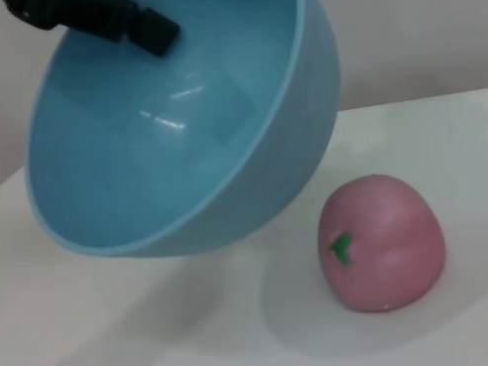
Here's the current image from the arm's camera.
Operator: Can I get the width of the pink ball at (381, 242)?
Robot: 5.9cm or so.
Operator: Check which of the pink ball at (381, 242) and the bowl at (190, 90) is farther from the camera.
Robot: The bowl is farther.
